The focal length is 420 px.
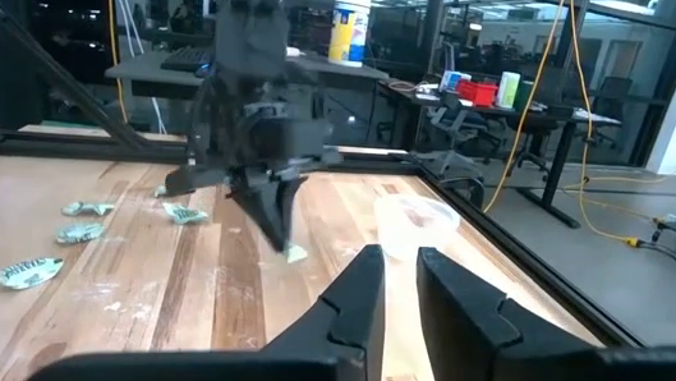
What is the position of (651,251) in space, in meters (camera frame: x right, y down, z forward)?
(2.174, 0.423, 2.714)

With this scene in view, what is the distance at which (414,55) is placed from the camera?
3454 millimetres

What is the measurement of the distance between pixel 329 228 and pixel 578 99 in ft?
11.747

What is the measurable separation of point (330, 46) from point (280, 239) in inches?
42.41

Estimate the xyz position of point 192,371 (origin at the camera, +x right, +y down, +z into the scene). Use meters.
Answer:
(-0.012, 0.016, 0.036)

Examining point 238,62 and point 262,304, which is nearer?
point 238,62

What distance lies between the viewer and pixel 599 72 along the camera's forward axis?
3982 mm

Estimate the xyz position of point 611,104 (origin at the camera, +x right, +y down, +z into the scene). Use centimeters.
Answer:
(283.6, -89.5, 408.7)

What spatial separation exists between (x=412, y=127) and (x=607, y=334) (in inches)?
98.40

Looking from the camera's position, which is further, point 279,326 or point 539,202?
point 539,202

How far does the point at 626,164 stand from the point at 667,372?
17.704 ft

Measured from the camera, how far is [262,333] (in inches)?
14.12

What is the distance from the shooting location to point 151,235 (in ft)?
1.597

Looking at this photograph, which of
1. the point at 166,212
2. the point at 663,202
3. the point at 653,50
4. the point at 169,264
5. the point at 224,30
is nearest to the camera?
the point at 224,30

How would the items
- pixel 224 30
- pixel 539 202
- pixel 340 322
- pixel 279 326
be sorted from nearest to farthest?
pixel 340 322
pixel 224 30
pixel 279 326
pixel 539 202

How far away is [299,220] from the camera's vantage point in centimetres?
57.3

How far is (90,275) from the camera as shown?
406 mm

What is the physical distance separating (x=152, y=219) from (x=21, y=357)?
233 mm

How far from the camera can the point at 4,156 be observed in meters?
0.655

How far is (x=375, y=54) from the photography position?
3.423 metres

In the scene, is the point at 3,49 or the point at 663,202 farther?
the point at 663,202

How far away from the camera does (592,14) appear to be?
12.637ft

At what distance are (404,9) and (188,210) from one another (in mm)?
3301
